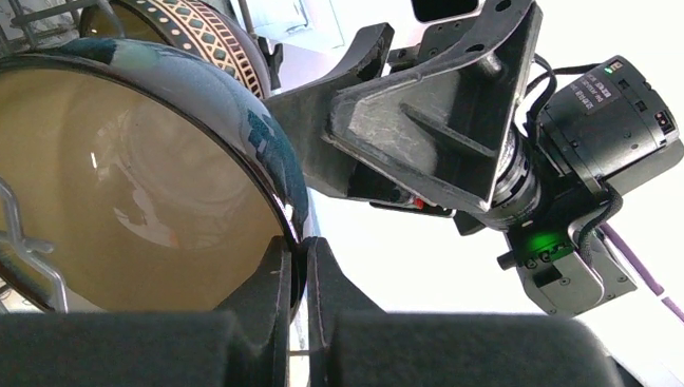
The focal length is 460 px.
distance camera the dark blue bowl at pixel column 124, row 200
Around 162 mm.

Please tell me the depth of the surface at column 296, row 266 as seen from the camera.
113 mm.

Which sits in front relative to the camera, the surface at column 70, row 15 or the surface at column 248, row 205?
Should be the surface at column 248, row 205.

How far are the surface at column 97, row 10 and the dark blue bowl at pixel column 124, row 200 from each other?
About 92 mm, straight-line.

